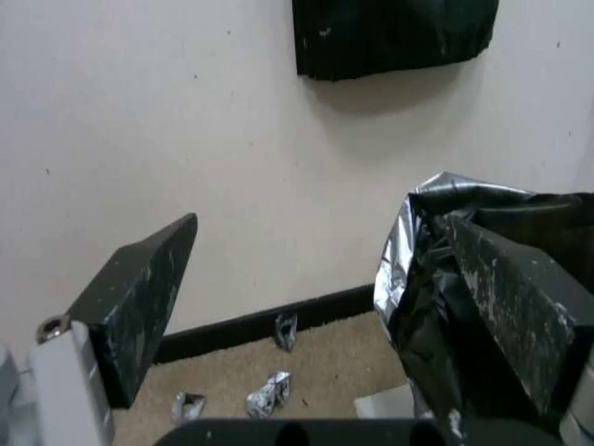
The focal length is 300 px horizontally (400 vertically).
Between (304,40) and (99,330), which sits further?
(304,40)

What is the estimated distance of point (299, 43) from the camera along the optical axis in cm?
45.0

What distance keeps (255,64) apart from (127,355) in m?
0.446

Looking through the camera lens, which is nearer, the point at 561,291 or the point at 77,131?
the point at 561,291

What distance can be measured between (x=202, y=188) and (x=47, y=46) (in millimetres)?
258

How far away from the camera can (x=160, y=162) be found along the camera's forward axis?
503 mm

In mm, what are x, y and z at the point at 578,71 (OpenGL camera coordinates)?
(513, 212, -547)

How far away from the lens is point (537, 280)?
0.080m

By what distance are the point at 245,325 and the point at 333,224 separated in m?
0.255

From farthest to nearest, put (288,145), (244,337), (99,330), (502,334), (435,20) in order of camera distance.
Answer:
(244,337) > (288,145) > (435,20) > (502,334) > (99,330)

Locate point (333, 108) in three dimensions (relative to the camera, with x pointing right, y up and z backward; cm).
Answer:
(6.2, 15.0, -51.5)

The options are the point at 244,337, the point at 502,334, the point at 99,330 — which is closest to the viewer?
the point at 99,330

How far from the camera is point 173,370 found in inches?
25.63

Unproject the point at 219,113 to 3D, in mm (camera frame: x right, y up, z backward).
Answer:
(-124, 136, -488)

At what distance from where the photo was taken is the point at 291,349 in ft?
2.131

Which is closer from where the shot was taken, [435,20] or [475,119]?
[435,20]

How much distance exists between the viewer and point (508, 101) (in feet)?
1.806

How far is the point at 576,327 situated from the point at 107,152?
1.858 ft

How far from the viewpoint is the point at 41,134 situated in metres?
0.461

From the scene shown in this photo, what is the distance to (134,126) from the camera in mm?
476

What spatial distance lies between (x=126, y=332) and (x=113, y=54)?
0.472 m

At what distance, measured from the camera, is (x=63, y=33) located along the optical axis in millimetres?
420

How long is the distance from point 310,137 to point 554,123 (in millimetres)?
477
